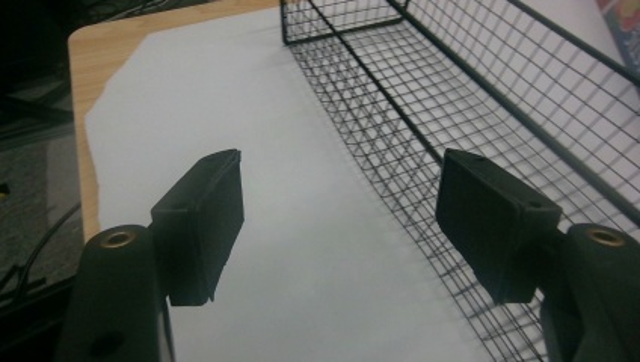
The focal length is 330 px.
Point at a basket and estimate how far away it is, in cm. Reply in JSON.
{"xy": [438, 74], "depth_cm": 32.1}
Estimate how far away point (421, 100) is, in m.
0.299
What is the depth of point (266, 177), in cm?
24.7
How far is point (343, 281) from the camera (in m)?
0.204
